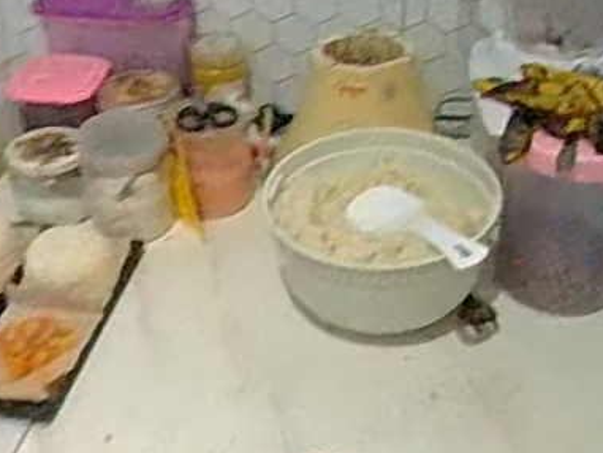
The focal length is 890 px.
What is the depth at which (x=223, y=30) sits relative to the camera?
1038 millimetres

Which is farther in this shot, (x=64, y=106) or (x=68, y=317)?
(x=64, y=106)

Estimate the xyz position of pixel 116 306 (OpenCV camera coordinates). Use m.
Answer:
(-0.175, 0.075, 0.841)

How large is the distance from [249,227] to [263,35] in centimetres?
26.1

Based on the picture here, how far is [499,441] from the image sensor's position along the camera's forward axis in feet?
2.315

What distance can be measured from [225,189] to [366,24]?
0.251m

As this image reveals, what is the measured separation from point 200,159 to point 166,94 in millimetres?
78

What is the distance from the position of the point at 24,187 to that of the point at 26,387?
10.35 inches

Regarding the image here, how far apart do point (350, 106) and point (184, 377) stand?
317 millimetres

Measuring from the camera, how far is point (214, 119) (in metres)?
0.910

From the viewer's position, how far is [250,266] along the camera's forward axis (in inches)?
34.15

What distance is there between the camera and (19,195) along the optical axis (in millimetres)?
934

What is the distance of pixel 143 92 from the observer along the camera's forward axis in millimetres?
963

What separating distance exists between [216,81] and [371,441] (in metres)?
0.491

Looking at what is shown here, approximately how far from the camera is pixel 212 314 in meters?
0.835

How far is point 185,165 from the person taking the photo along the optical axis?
88.3 cm

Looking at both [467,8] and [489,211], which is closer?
[489,211]

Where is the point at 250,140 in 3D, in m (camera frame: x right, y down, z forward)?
(-0.056, -0.096, 0.986)

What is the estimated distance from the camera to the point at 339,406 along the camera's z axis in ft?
2.465

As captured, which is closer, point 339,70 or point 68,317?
point 68,317

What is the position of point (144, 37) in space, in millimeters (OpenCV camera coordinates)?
(-187, -225, 1055)
